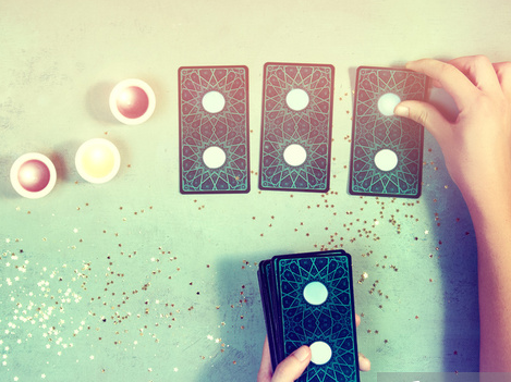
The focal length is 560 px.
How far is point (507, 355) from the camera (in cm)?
44.2
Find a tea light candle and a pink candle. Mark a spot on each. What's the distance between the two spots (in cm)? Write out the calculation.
Tea light candle: pixel (132, 101), depth ≈ 47.5 cm
Pink candle: pixel (33, 175), depth ≈ 47.8 cm
Gap across the image ≈ 10.6 cm
Depth gap = 47.8 - 47.5 = 0.3 cm
Total distance = sqrt(gap across the image^2 + depth gap^2) = sqrt(10.6^2 + 0.3^2) = 10.6 cm
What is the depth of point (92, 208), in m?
0.491
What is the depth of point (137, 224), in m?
0.489
